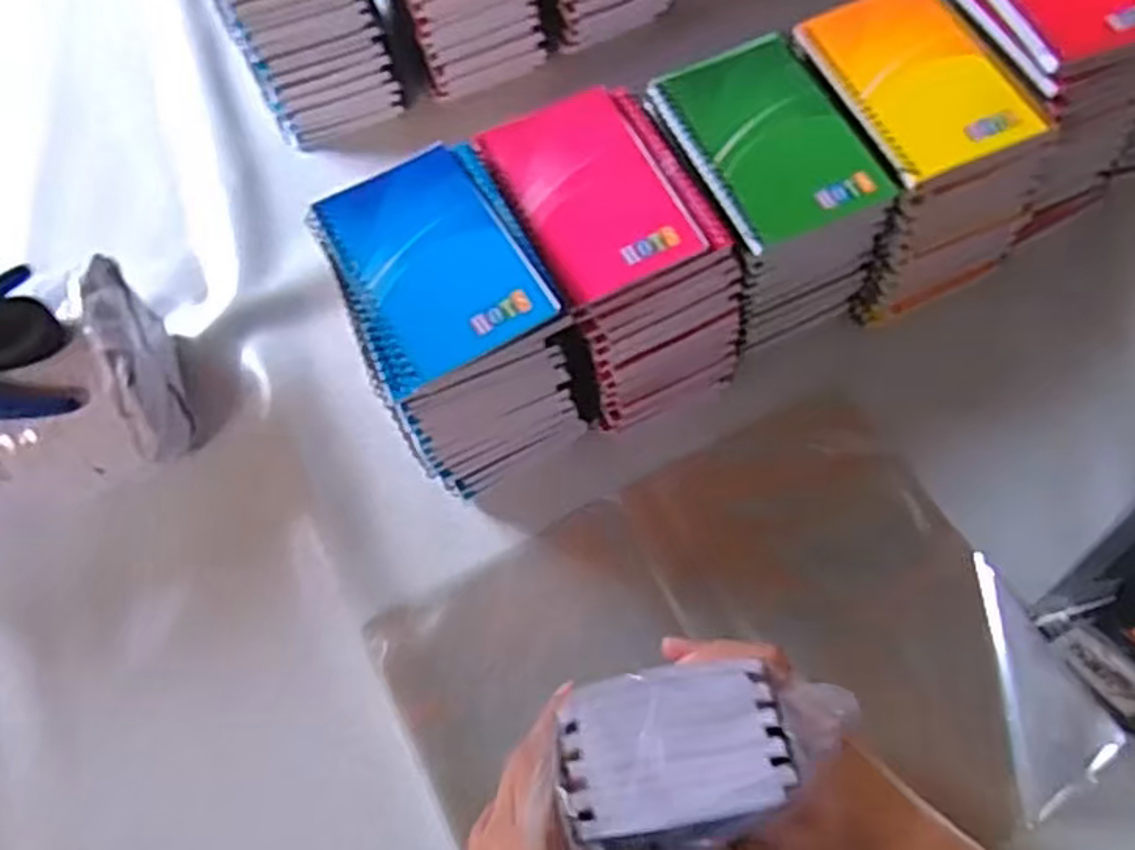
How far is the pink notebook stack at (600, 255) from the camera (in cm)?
54.2
